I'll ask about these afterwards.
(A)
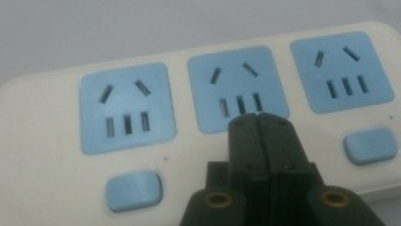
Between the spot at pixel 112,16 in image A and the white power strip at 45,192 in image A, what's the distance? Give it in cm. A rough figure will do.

10 cm

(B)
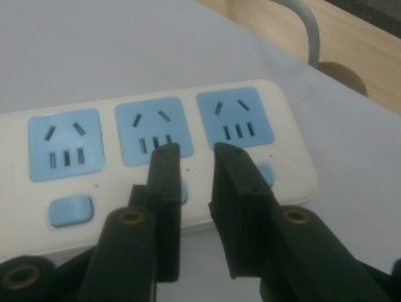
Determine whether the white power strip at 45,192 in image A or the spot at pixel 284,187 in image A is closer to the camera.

That's the spot at pixel 284,187 in image A.

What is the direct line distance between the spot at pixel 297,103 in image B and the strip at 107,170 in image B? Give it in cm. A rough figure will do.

My estimate is 13 cm.

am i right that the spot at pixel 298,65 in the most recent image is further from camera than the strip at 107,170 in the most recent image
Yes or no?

Yes.

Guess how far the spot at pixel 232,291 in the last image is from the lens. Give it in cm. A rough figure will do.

Somewhere near 15 cm.

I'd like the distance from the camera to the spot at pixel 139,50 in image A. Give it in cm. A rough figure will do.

I'd estimate 18 cm.

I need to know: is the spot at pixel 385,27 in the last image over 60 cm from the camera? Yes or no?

Yes.

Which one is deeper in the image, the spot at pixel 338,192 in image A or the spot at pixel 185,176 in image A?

The spot at pixel 185,176 in image A is more distant.

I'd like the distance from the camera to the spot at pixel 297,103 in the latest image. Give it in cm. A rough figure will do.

Roughly 21 cm from the viewpoint.

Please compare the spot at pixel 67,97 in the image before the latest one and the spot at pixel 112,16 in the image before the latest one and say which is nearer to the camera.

The spot at pixel 67,97 in the image before the latest one is nearer.

